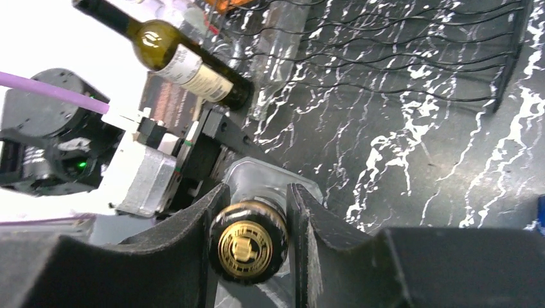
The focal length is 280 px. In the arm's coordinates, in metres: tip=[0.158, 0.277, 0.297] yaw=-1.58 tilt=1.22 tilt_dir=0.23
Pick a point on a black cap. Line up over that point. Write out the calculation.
Black cap: pixel (249, 230)
Spot straight below the gripper: (377, 216)
Offset right in the picture: about 0.024 m (measured in the arm's xy plane; from this camera angle, the point appears left of the landing spot)
Offset up in the picture: about -0.022 m
Picture right, in the arm's axes = (cos(yaw), sin(yaw)) = (cos(-1.58), sin(-1.58)) = (-0.009, -1.000)
Picture up, in the arm's axes = (-sin(yaw), cos(yaw)) = (1.000, -0.009)
Move = offset right * picture right + offset up * picture up = 0.024 * (-0.009, -1.000) + (-0.022) * (1.000, -0.009) = (-0.022, -0.024) m
New position = tip + move = (0.158, 0.277) + (-0.022, -0.024) = (0.136, 0.253) m
Length of the move = sqrt((-0.022)^2 + (-0.024)^2) = 0.033 m
Lined up before moving (within 0.02 m)? 0.033 >= 0.02, so no
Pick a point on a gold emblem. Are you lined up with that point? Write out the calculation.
Gold emblem: pixel (245, 248)
Spot straight below the gripper: (377, 216)
Offset right in the picture: about 0.022 m (measured in the arm's xy plane; from this camera angle, the point appears left of the landing spot)
Offset up in the picture: about -0.028 m
Picture right, in the arm's axes = (cos(yaw), sin(yaw)) = (cos(-1.58), sin(-1.58)) = (-0.009, -1.000)
Picture up, in the arm's axes = (-sin(yaw), cos(yaw)) = (1.000, -0.009)
Move = offset right * picture right + offset up * picture up = 0.022 * (-0.009, -1.000) + (-0.028) * (1.000, -0.009) = (-0.028, -0.022) m
New position = tip + move = (0.158, 0.277) + (-0.028, -0.022) = (0.130, 0.255) m
Length of the move = sqrt((-0.028)^2 + (-0.022)^2) = 0.036 m
Lined up (within 0.02 m)? 0.036 >= 0.02, so no
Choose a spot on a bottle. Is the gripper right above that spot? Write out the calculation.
Bottle: pixel (171, 54)
Spot straight below the gripper: (377, 216)
Offset right in the picture: about -0.217 m
Offset up in the picture: about 0.226 m
Picture right, in the arm's axes = (cos(yaw), sin(yaw)) = (cos(-1.58), sin(-1.58)) = (-0.009, -1.000)
Picture up, in the arm's axes = (-sin(yaw), cos(yaw)) = (1.000, -0.009)
Move = offset right * picture right + offset up * picture up = -0.217 * (-0.009, -1.000) + 0.226 * (1.000, -0.009) = (0.228, 0.215) m
New position = tip + move = (0.158, 0.277) + (0.228, 0.215) = (0.386, 0.492) m
Length of the move = sqrt(0.228^2 + 0.215^2) = 0.313 m
Lined up (within 0.02 m)? 0.313 >= 0.02, so no
